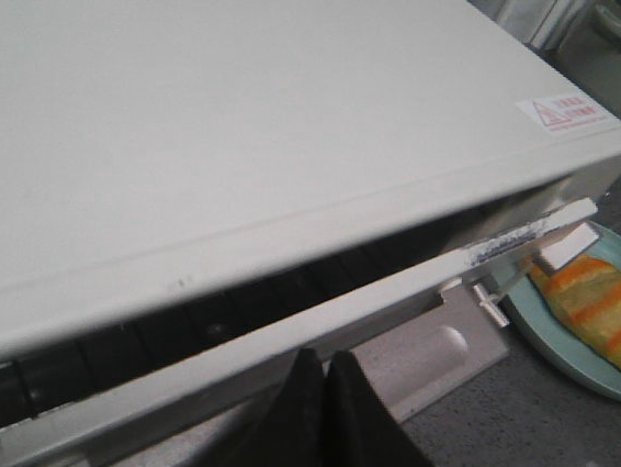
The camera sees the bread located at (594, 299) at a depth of 41.4 cm.
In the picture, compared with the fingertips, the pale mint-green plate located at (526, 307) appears higher.
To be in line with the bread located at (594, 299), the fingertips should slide 21.0 cm to the right.
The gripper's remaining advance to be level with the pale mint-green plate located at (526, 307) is 26.5 cm.
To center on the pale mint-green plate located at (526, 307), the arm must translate right.
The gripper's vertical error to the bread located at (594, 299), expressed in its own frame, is 11.4 cm down.
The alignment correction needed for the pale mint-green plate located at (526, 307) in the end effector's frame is 15.6 cm to the right and 11.7 cm down.
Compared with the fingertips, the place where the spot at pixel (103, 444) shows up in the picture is lower.
